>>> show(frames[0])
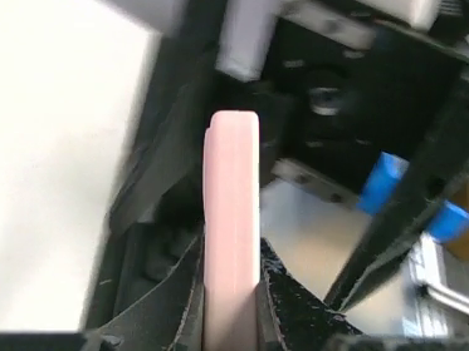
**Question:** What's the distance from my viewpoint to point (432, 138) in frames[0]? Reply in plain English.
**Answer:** About 0.194 meters.

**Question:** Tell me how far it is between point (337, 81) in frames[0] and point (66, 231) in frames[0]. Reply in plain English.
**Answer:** Straight line: 0.354 meters.

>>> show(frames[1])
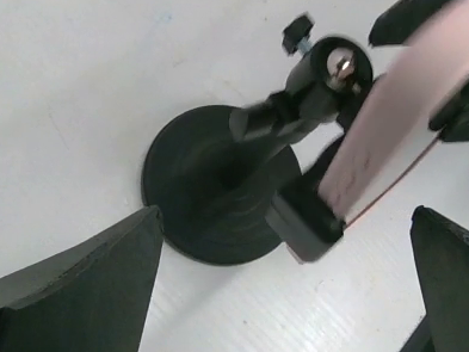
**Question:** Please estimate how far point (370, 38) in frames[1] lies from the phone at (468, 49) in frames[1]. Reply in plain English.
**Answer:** About 0.107 meters.

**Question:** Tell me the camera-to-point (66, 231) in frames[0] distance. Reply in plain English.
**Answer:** Somewhere near 0.491 meters.

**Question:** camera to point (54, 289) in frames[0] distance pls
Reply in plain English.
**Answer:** Depth: 0.459 meters.

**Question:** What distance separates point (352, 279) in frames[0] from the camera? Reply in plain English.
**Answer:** 0.195 meters from the camera.

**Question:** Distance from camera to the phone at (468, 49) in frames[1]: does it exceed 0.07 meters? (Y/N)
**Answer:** Y

